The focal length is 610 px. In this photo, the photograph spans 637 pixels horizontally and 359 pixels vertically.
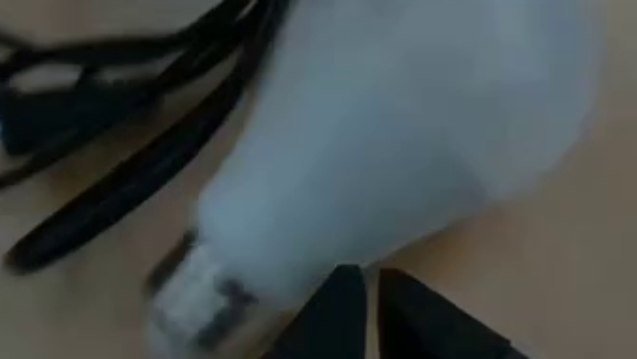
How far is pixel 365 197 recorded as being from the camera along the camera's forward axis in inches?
4.42

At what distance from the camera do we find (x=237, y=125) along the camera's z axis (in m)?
0.162

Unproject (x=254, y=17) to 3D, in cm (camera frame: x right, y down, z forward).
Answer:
(-1.8, -4.4, 16.8)

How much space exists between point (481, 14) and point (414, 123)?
23mm

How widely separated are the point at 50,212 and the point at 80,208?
0.014 meters

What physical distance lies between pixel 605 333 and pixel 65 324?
121 mm

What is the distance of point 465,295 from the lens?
0.136 meters

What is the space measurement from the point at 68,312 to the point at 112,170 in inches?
1.49

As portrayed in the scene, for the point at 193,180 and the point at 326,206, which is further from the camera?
the point at 193,180

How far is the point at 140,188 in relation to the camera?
0.152 m

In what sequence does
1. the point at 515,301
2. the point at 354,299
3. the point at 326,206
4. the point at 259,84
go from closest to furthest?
the point at 354,299, the point at 326,206, the point at 515,301, the point at 259,84

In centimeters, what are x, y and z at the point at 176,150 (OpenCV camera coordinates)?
(-3.6, -0.7, 15.6)

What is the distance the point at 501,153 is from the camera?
0.114m

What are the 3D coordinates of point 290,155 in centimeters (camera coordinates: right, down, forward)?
(-0.5, -0.4, 11.3)

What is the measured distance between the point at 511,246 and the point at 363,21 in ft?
0.204

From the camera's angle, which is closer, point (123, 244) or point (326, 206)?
point (326, 206)

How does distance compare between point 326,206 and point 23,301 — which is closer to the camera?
point 326,206

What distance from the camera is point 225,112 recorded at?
0.162m

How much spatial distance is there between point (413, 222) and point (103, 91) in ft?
0.294

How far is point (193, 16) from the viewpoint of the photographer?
0.592 feet

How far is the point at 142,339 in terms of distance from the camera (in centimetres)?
13.9

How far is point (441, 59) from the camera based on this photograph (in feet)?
0.356

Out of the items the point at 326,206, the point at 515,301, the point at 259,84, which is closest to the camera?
the point at 326,206
